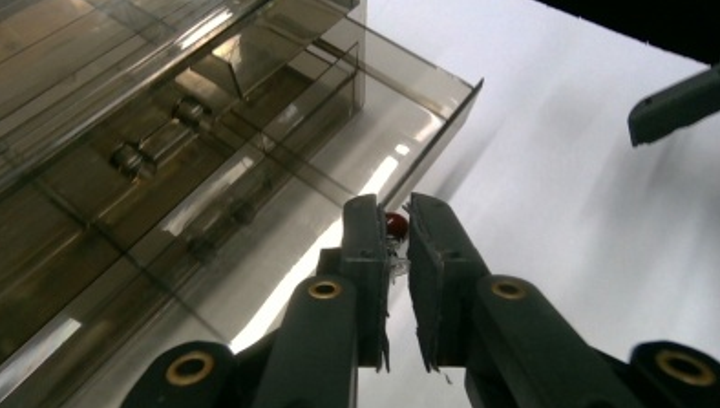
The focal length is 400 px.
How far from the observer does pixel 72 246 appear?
0.417 ft

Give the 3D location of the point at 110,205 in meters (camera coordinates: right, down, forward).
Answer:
(-0.083, 0.001, 0.130)

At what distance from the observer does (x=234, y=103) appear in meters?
0.153

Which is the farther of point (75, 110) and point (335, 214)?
point (335, 214)

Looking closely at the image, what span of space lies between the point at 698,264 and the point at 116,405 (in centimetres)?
28.6

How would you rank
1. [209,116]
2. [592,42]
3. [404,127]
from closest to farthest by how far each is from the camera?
[209,116], [404,127], [592,42]

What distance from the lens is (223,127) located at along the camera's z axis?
0.155 meters

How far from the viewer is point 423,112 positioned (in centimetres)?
25.0

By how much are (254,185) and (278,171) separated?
0.017m

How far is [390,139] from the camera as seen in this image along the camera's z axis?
0.239 metres

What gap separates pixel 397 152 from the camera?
0.770 feet

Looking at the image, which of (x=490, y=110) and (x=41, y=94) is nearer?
(x=41, y=94)

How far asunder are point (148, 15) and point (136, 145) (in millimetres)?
50

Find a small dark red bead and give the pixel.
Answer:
[397, 225]

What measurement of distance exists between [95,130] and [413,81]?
13.5 cm

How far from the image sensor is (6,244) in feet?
0.357

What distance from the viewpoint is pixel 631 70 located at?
0.273 m

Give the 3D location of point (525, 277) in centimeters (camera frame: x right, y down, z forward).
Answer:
(8.2, 3.7, 19.9)
